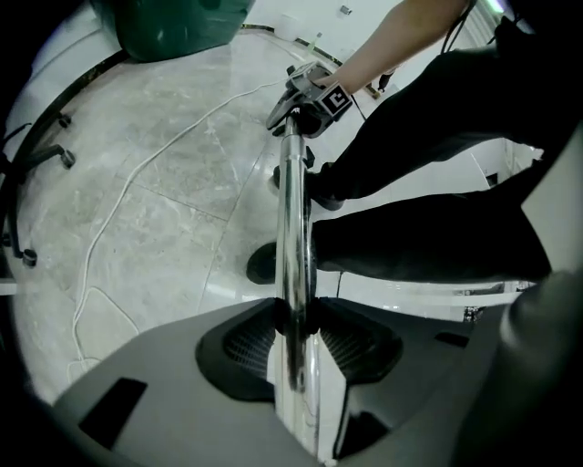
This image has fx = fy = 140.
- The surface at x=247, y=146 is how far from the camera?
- 16.5 inches
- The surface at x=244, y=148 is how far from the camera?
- 16.2 inches
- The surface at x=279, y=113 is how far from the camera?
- 9.7 inches
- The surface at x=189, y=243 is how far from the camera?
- 11.7 inches
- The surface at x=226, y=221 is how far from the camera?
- 13.8 inches
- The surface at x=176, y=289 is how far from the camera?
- 10.3 inches
